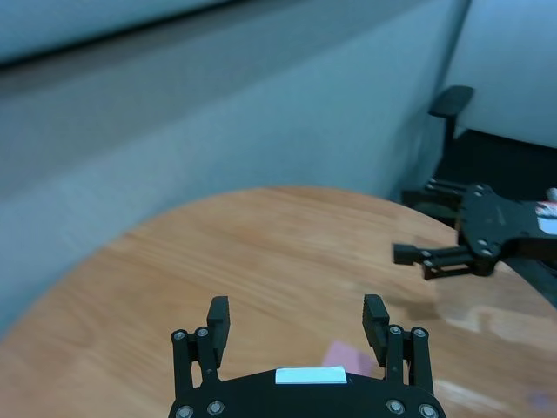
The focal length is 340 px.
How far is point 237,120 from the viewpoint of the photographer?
0.567 meters

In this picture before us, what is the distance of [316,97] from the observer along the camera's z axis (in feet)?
2.318

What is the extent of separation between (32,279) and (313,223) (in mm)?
360

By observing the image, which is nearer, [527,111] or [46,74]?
[46,74]

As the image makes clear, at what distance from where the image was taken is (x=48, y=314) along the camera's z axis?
39.0cm

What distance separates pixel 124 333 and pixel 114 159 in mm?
214

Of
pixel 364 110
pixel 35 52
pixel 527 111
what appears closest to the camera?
pixel 35 52

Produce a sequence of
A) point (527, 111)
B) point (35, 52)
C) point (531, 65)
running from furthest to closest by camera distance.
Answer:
point (527, 111) > point (531, 65) > point (35, 52)

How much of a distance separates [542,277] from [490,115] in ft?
1.876

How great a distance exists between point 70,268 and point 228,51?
0.373 meters

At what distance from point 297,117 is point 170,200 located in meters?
0.311

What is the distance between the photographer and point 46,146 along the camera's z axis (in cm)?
37.0

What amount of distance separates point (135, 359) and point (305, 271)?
0.667ft

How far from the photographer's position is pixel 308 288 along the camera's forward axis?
1.265 feet

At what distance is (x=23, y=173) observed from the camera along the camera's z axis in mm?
364

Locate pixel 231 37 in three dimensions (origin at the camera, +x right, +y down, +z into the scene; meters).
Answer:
(-0.062, -0.254, 0.494)

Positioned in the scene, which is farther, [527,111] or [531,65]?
[527,111]

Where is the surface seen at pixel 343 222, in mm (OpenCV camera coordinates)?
(93, 13, 460)

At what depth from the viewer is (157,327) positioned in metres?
0.365

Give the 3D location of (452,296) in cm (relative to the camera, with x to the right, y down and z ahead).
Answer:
(18.9, 8.9, 36.0)

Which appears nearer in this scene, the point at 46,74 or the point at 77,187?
the point at 46,74

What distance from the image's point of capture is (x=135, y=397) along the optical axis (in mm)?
312

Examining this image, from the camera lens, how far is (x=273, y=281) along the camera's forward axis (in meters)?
0.398
